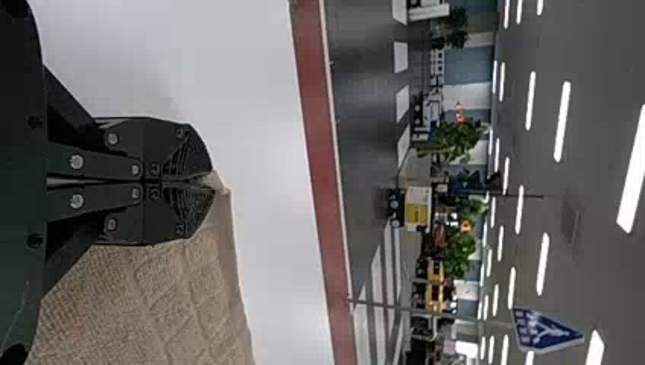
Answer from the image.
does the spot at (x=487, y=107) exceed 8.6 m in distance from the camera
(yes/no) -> yes
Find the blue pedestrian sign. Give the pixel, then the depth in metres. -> (x=543, y=333), 2.71 m
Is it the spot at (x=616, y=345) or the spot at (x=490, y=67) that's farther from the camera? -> the spot at (x=490, y=67)
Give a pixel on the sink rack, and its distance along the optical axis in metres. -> not in frame
